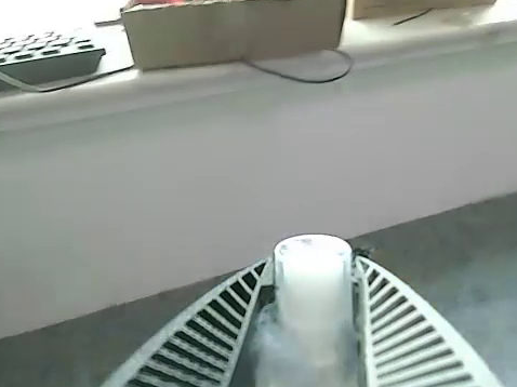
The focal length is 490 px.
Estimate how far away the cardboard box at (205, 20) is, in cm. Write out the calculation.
Real size: about 18.1 cm
Edges: (125, 31), (345, 2)
Size in the image = sqrt((345 - 125)^2 + (31 - 2)^2) = 222 px
Distance from the camera = focal length * real size / size in the image = 490 * 18.1 / 222 = 40.0 cm
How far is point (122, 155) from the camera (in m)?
0.474
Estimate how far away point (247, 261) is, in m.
0.603
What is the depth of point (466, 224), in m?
0.637
